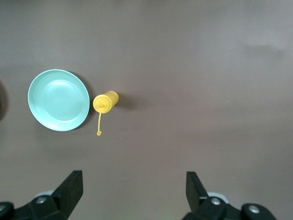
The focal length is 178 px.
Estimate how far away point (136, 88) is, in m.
0.575
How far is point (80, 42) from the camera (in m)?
0.550
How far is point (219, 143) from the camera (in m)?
0.611
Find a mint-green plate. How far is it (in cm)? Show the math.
Position in the image: (59, 100)
Edges: (27, 100), (89, 100)
Span in the image = 89 - 27 = 62 px
Physical span ≈ 19.8 cm
Depth = focal length × physical span / span in the image = 178 × 19.8 / 62 = 56.8 cm
